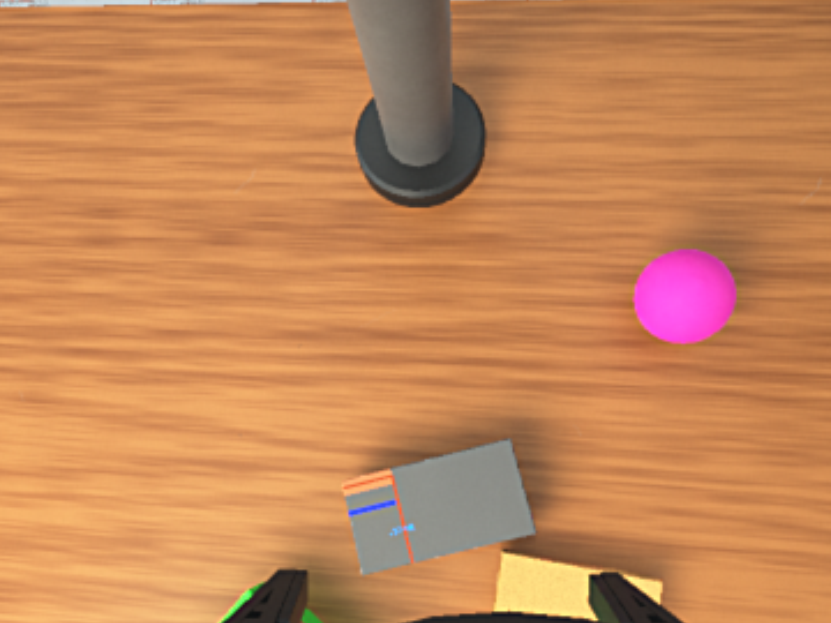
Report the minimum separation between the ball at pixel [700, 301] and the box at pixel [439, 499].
10.8 cm

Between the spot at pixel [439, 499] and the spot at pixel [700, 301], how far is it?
18.6 cm

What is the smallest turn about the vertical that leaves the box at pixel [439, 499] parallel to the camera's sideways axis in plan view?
14°

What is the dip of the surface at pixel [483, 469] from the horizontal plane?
0°

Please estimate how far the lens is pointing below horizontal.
74°

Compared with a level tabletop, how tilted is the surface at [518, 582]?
0°

